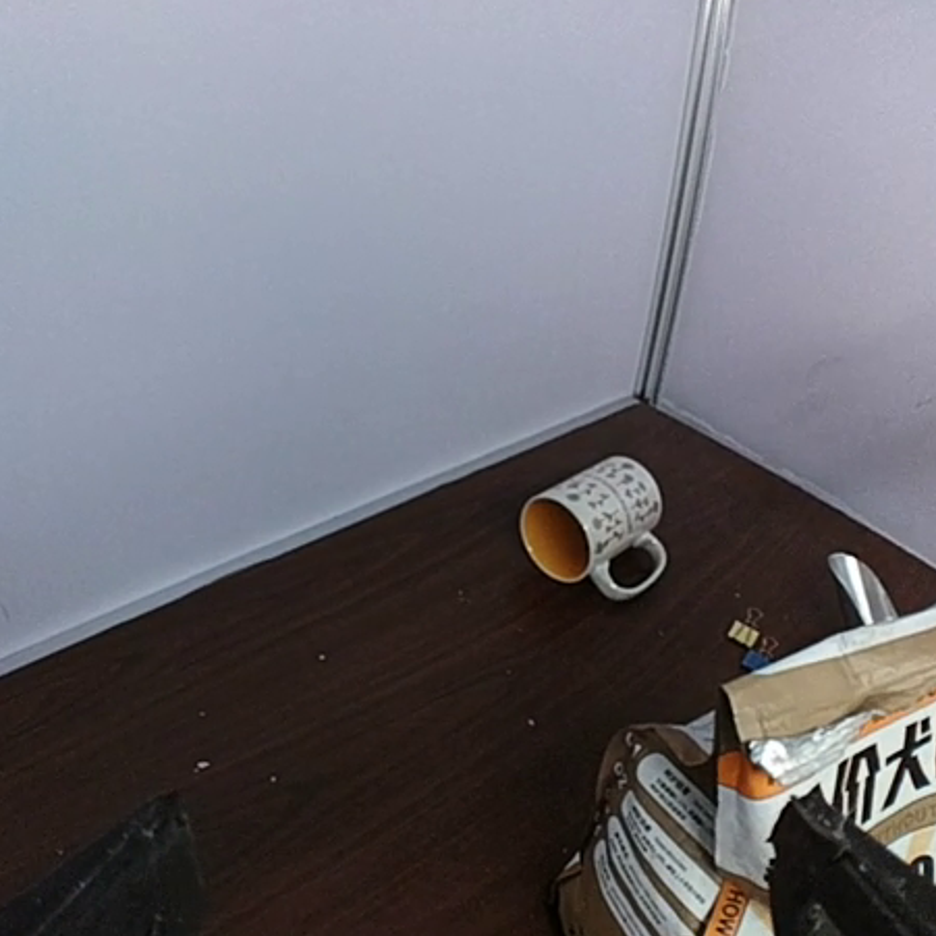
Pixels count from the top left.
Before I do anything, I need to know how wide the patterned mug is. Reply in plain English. 13.1 cm, roughly.
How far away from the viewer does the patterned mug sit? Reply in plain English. The camera is 61.9 cm from the patterned mug.
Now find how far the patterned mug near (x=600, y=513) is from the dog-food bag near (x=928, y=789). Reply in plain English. That's roughly 38.0 cm.
